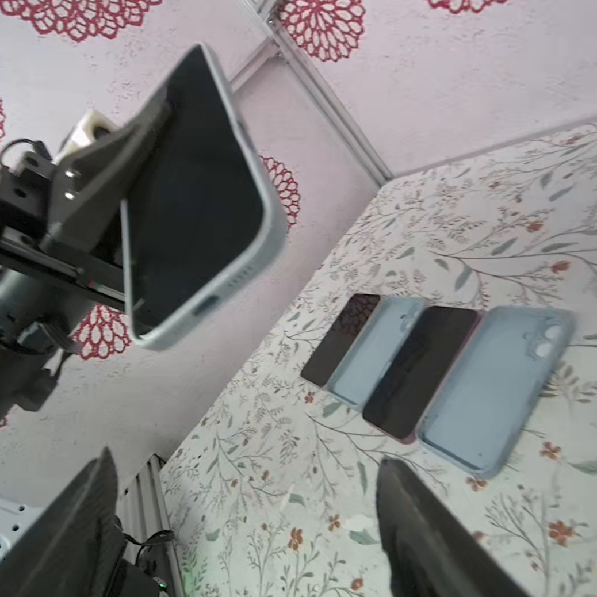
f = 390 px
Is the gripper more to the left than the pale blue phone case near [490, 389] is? yes
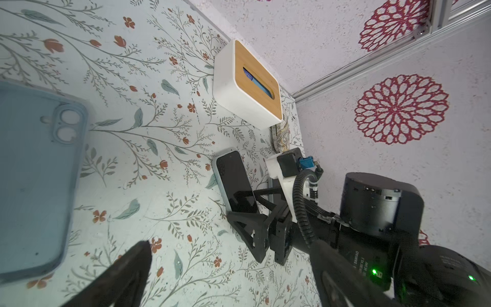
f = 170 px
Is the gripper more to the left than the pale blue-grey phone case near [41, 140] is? no
